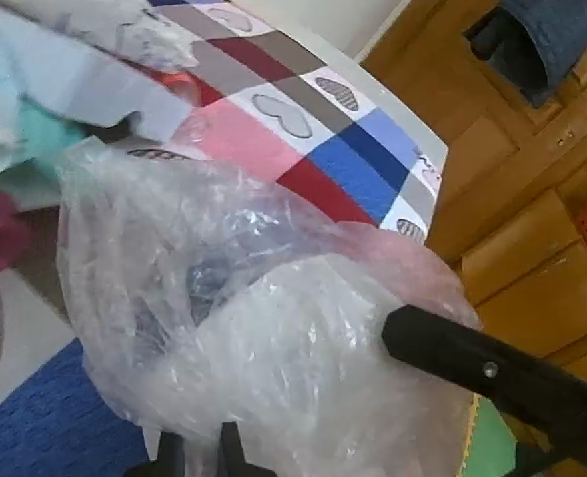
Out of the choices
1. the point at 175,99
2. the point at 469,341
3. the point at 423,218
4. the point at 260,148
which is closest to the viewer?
the point at 469,341

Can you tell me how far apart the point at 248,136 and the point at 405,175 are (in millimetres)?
196

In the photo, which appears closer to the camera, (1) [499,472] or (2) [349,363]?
(2) [349,363]

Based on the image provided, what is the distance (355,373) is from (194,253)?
6.2 cm

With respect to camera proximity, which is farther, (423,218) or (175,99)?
(423,218)

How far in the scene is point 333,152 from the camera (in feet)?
1.163

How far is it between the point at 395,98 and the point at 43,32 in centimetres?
55.8

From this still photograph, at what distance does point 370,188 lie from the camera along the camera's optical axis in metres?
0.354

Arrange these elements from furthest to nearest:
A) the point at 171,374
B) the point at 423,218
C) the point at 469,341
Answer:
the point at 423,218 > the point at 469,341 > the point at 171,374

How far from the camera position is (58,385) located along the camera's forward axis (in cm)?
13.1

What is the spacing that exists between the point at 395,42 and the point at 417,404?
73.18 inches

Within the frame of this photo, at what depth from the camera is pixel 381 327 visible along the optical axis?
133 mm

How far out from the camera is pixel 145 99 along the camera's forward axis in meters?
0.188

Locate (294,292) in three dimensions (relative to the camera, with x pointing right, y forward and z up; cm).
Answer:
(0.0, 12.4, -1.6)

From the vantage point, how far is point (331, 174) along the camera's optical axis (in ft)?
1.079

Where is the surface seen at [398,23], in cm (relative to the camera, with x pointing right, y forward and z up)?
(51.7, 162.4, 97.2)

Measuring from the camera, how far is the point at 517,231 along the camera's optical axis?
65.71 inches

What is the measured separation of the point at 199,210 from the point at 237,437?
6.7 cm

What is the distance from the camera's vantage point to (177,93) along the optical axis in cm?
25.1

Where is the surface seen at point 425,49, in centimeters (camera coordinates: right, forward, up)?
(60.5, 158.4, 83.2)

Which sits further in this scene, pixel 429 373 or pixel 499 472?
pixel 499 472

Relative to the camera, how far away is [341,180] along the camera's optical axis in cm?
33.2

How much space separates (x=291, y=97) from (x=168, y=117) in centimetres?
18.8
